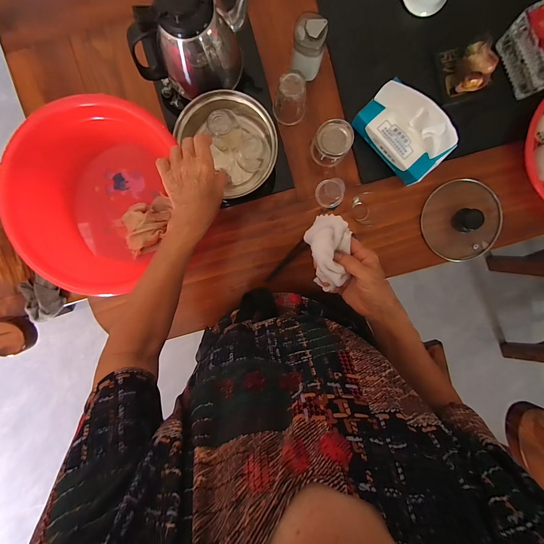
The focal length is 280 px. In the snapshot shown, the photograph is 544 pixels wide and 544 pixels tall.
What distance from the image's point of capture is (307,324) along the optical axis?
1.195 feet

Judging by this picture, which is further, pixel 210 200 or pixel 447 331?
pixel 447 331

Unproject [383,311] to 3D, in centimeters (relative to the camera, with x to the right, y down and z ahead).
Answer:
(14.5, 5.1, 36.3)

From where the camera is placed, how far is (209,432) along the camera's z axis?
0.776 feet

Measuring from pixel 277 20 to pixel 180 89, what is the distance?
0.709ft

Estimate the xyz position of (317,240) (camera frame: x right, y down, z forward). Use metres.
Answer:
(0.057, -0.039, 0.345)

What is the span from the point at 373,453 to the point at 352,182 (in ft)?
1.476

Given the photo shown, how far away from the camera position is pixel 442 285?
1.377 m

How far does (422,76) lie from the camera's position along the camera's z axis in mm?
517

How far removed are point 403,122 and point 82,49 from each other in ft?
1.917

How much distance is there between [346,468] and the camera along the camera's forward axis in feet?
0.621

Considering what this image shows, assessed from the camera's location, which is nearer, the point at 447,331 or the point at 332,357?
the point at 332,357

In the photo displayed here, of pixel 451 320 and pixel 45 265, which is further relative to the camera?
pixel 451 320

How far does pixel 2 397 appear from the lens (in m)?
1.274

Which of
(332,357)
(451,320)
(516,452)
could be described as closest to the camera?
(332,357)

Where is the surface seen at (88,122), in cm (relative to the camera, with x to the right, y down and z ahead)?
(-27.5, -22.4, 42.0)

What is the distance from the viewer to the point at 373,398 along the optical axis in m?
0.256

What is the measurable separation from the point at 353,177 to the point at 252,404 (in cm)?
43.8

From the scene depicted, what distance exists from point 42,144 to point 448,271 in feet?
4.961

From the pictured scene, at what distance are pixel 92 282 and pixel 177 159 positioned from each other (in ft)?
0.964

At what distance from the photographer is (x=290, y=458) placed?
196 mm

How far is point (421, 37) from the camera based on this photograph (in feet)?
1.745

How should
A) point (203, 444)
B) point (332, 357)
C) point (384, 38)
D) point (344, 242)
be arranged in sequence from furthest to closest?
point (384, 38)
point (344, 242)
point (332, 357)
point (203, 444)
